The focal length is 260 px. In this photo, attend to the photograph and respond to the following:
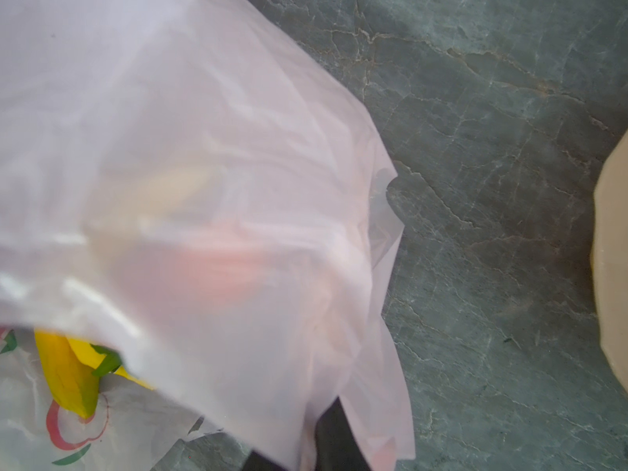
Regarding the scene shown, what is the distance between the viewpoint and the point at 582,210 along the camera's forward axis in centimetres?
19.1

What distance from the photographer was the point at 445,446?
0.20 m

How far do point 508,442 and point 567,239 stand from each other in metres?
0.14

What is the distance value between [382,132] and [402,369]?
0.539 feet

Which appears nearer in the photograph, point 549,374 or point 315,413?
point 315,413

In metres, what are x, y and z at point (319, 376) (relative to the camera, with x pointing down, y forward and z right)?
(0.041, 0.085, 0.002)

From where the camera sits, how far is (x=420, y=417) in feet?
0.67

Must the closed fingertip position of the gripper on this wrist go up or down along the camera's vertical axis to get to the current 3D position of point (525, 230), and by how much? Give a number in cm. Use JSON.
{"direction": "up", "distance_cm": 5.2}

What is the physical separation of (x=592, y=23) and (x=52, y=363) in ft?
1.40

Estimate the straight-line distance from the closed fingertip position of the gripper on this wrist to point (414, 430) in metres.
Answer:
0.16

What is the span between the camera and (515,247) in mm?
194

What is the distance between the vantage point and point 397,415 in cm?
20.2

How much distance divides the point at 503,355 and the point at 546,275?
6.1cm

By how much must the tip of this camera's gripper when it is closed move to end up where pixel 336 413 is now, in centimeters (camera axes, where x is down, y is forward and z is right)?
(-0.5, -2.5, 0.9)

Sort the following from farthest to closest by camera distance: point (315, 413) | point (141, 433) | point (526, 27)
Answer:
point (141, 433), point (526, 27), point (315, 413)

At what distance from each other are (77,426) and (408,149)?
12.62 inches

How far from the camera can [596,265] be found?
0.433 ft

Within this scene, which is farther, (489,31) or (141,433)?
(141,433)

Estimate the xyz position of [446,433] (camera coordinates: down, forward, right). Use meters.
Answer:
(0.137, 0.204, 0.097)

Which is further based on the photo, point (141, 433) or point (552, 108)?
point (141, 433)

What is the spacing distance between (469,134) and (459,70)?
4.3 centimetres

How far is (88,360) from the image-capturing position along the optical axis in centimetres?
17.1

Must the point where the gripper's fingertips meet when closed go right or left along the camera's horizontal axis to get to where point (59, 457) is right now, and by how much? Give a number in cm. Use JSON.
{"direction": "left", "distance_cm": 19.4}

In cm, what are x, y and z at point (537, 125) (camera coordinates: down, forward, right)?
(-7.2, 18.9, 15.5)

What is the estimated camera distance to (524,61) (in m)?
0.19

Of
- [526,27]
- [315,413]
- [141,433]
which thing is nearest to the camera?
[315,413]

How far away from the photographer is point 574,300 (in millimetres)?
194
